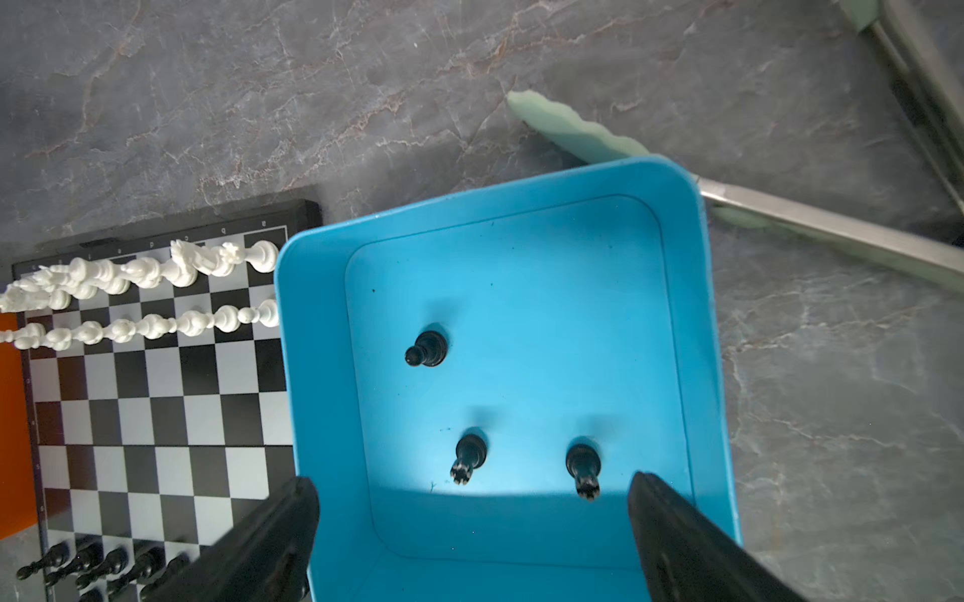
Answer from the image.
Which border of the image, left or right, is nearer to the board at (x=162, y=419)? left
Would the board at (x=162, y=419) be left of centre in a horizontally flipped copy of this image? no
